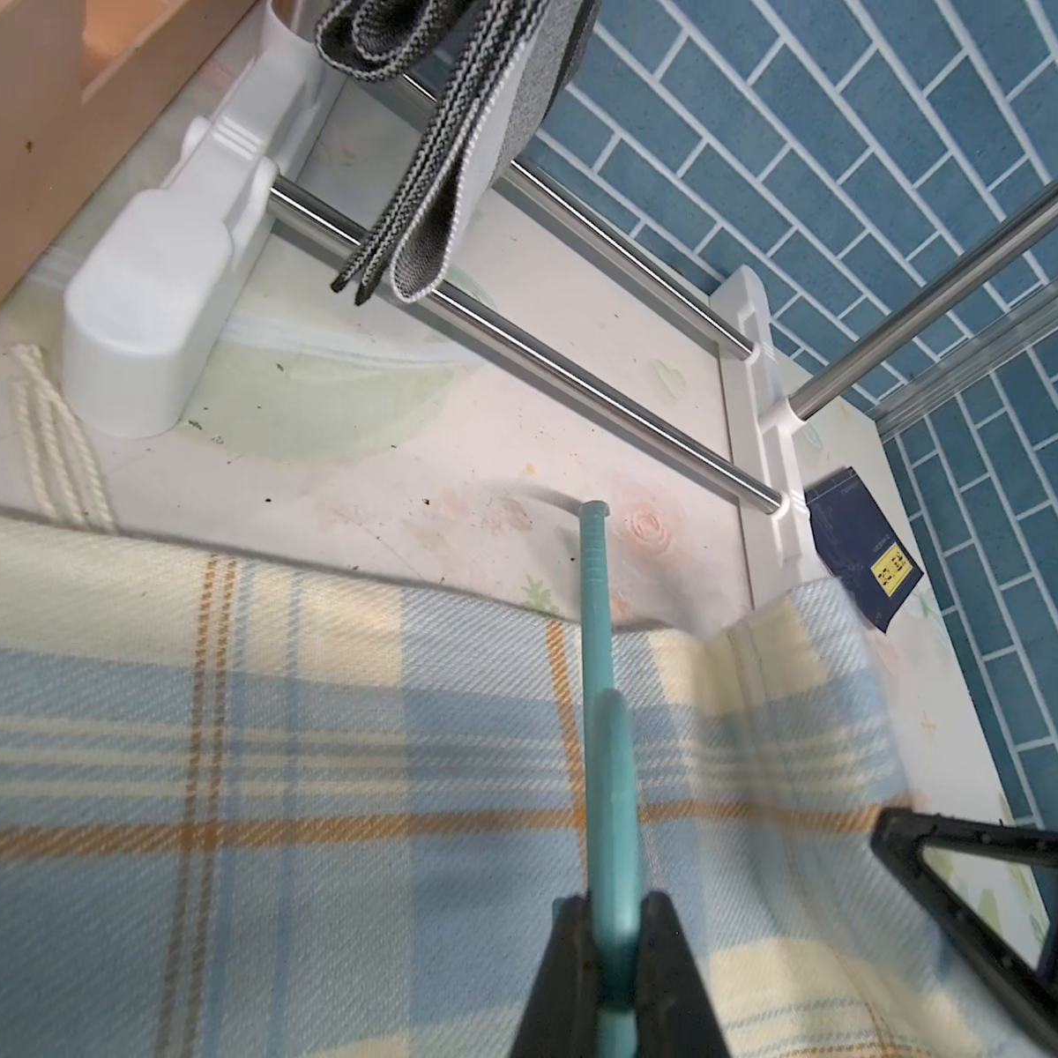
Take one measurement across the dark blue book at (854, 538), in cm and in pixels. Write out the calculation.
Physical span ≈ 13.2 cm
Edge pixels: (818, 483), (899, 607)
Span in the image = √((899 − 818)² + (607 − 483)²) = 148 px
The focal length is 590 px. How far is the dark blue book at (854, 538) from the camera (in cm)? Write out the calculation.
Depth = focal length × physical span ÷ span in the image = 590 × 13.2 ÷ 148 = 52.6 cm
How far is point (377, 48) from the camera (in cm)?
16.4
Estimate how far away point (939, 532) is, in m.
0.72
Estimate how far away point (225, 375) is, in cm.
24.2
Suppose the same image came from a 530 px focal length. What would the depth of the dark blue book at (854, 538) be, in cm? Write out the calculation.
Depth = focal length × physical span ÷ span in the image = 530 × 13.2 ÷ 148 = 47.3 cm
